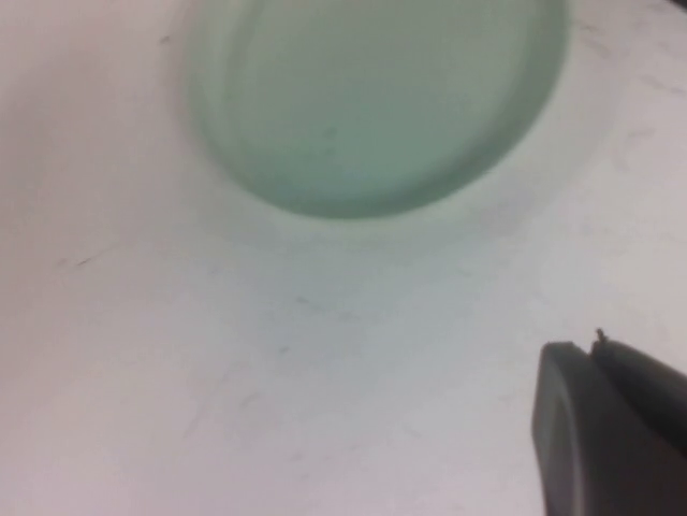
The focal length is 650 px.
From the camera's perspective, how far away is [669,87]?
0.32 metres

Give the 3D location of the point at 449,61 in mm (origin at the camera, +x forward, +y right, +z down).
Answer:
(339, 59, -106)

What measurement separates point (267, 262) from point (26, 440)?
14.4cm

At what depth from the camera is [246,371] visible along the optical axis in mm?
309

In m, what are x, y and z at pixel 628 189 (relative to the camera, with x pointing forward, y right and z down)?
(0.307, 0.138, -0.035)

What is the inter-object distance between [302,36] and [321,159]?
7.5 centimetres

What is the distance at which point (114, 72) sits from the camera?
369mm

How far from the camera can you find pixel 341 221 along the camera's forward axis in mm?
323

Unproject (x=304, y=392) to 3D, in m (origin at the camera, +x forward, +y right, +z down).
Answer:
(0.303, -0.014, 0.060)

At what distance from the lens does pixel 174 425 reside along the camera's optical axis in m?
0.31

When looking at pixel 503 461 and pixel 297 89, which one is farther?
pixel 297 89

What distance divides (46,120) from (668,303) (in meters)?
0.33

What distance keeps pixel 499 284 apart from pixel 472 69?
0.377 ft

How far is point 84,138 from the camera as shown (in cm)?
36.0

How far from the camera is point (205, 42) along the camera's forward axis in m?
0.36

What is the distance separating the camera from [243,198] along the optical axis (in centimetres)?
33.4

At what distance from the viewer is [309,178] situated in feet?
1.09

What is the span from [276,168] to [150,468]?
0.16 meters

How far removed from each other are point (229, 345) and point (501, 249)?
0.14 m
